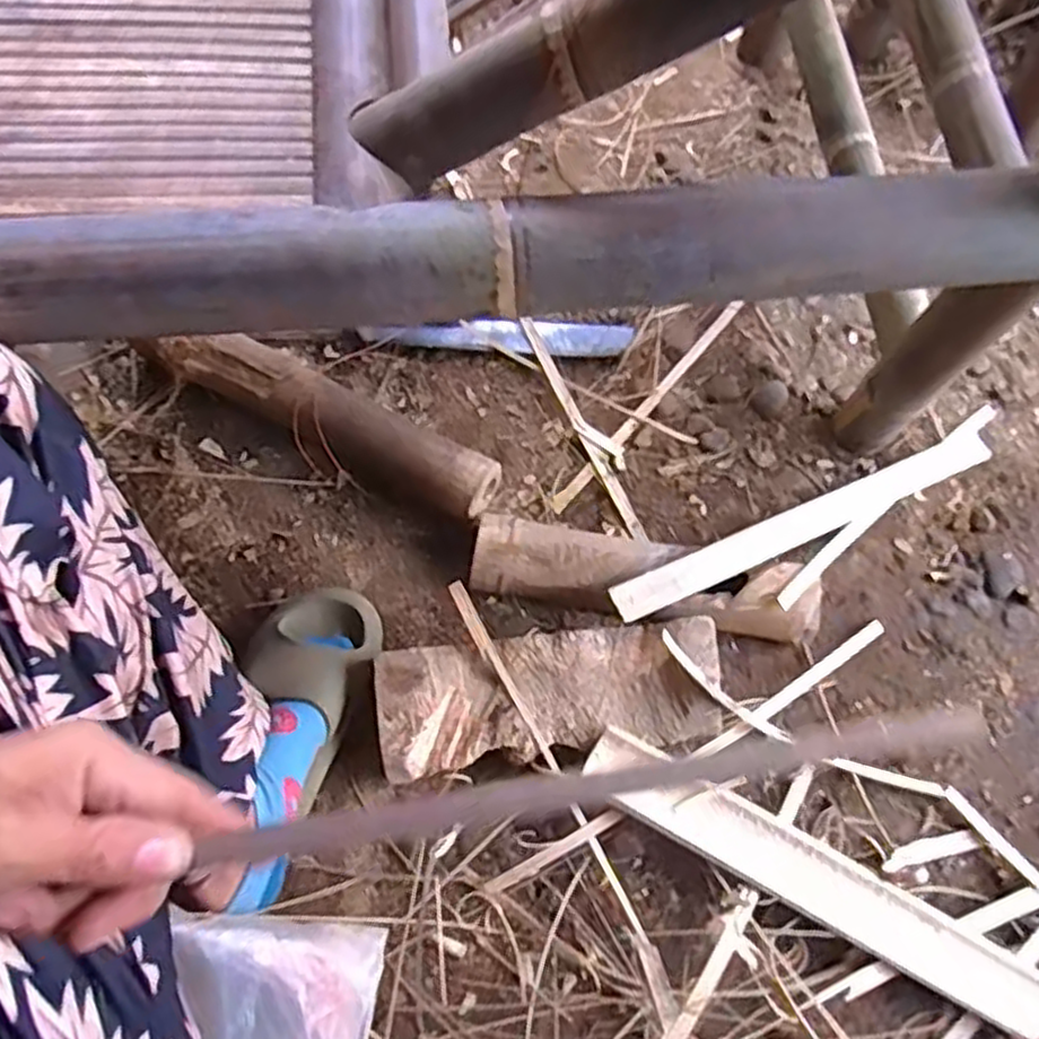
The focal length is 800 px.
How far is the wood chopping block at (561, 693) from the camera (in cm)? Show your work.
Edges: (377, 720), (720, 679)
Physical size ~ 29.9 cm
Apparent size = sqrt((720 - 377)**2 + (720 - 679)**2) = 345 px
Distance = focal length * physical size / apparent size = 800 * 29.9 / 345 = 69.3 cm
